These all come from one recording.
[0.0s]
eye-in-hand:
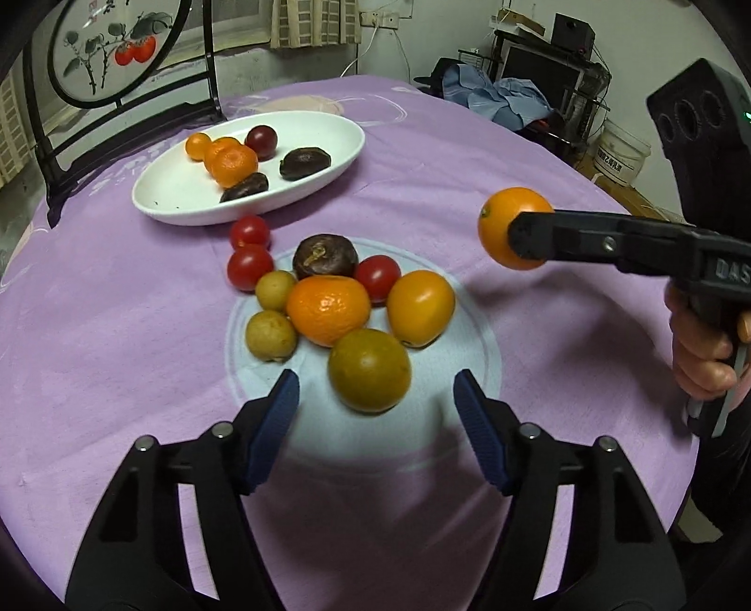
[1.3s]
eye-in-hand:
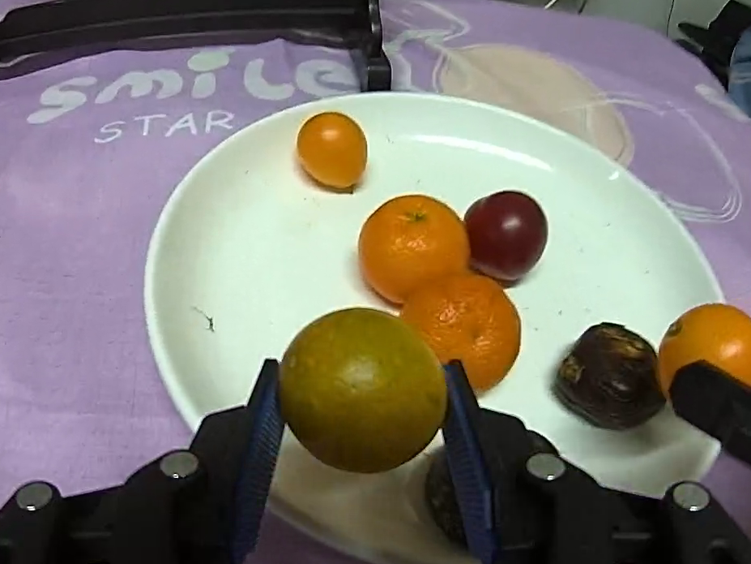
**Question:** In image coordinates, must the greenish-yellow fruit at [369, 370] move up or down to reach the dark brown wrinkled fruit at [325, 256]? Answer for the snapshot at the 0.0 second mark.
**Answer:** up

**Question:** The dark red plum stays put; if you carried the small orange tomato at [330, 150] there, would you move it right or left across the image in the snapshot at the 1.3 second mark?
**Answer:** right

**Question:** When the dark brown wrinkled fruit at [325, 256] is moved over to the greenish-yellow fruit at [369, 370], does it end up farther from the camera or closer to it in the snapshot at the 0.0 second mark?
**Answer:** closer

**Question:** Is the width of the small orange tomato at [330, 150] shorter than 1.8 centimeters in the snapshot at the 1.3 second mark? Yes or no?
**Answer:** no

